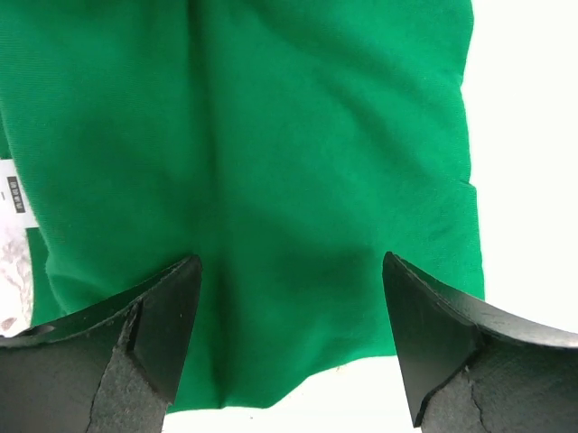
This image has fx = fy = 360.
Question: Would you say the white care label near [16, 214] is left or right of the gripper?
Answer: left

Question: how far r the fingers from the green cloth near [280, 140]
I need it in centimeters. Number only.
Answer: 5.1

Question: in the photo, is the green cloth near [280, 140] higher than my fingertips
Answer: yes

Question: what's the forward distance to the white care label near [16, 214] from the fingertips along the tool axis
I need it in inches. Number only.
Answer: 0.9

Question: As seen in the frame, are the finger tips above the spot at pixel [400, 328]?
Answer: yes

